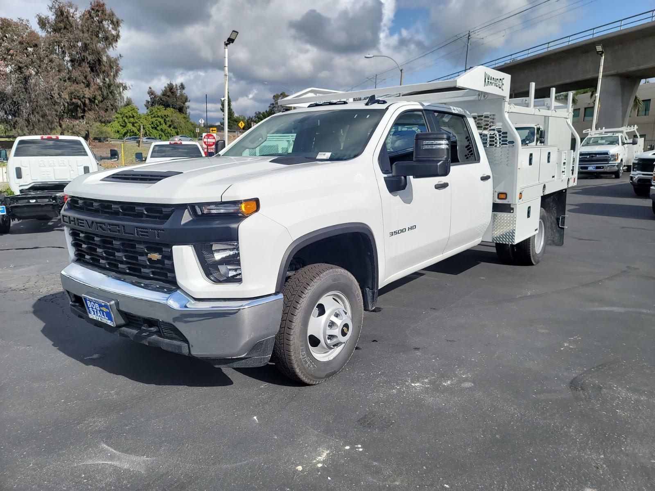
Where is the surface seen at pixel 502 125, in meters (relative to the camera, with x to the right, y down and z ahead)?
(2.12, -1.45, 6.19)

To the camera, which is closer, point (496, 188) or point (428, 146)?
point (428, 146)

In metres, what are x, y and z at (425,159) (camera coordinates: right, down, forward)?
(0.74, -0.64, 3.83)

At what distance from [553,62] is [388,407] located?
4600 centimetres

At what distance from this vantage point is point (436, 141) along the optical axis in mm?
3795

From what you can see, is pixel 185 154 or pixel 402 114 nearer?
pixel 402 114

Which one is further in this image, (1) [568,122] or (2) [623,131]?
(2) [623,131]

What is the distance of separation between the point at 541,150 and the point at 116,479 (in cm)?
603

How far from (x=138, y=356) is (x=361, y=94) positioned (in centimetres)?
370

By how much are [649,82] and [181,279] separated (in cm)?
6764

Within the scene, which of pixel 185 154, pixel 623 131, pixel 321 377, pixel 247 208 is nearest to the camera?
pixel 247 208

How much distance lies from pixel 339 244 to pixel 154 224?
1427 mm

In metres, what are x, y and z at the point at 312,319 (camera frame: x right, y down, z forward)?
(-0.10, 0.51, 3.51)

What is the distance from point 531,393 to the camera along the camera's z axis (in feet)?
11.6

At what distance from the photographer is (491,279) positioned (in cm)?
657

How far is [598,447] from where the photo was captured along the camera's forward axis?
2.90m

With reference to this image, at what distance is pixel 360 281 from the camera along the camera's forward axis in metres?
4.05

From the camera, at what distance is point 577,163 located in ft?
26.7

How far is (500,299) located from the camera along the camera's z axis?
5703mm

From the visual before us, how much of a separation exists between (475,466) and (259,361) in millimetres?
1370

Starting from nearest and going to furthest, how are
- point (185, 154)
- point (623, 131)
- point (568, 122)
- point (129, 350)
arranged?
point (129, 350)
point (568, 122)
point (185, 154)
point (623, 131)

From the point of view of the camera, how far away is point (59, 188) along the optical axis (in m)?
10.4

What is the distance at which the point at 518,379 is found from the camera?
12.3 feet
